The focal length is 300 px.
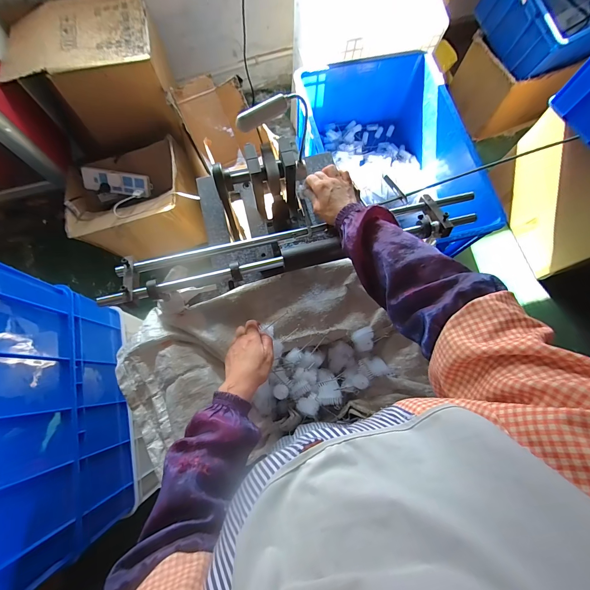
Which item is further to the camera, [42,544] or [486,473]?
[42,544]

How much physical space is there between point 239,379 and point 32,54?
3.960 ft

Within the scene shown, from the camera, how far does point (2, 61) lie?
0.939 m

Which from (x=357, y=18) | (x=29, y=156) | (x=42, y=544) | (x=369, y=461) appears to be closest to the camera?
(x=369, y=461)

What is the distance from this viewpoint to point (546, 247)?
1.204 metres

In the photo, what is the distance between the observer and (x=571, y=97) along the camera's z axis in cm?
85.6

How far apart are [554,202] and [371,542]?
1.352 metres

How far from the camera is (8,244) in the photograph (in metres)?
1.344

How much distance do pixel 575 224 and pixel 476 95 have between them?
27.04 inches

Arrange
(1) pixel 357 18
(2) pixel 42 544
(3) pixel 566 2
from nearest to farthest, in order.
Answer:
(2) pixel 42 544 → (1) pixel 357 18 → (3) pixel 566 2

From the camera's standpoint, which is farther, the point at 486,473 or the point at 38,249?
the point at 38,249

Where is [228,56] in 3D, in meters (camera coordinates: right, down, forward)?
(-0.290, -1.035, 1.323)

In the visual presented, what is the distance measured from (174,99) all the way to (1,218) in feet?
3.285

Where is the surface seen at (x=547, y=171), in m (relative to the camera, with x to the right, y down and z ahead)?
(0.888, -0.433, 1.072)

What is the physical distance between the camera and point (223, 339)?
587 mm

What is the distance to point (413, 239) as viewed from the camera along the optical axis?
42.3cm

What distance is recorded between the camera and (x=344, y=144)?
104.0cm

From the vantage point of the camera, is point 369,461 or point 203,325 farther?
point 203,325

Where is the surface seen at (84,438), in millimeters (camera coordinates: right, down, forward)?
(-494, 337, 716)

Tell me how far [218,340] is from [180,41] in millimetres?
1349

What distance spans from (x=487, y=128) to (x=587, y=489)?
62.12 inches

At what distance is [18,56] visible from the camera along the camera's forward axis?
92.8cm

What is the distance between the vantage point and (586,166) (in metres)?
0.947
